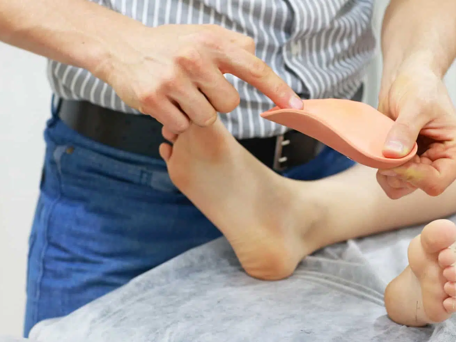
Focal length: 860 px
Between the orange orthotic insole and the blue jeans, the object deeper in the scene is the blue jeans.
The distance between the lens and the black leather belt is 0.987 m.
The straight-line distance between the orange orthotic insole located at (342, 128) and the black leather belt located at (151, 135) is 0.279 m.
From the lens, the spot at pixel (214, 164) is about 0.929 m away.
